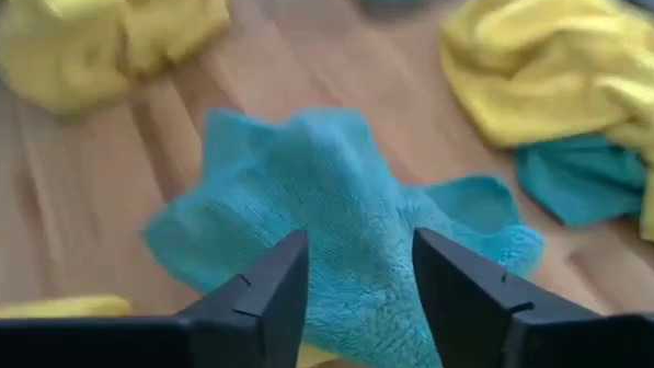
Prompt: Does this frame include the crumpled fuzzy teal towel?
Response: Yes.

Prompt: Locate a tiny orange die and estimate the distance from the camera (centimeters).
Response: I don't see a tiny orange die.

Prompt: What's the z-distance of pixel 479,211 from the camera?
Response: It's 24.6cm away.

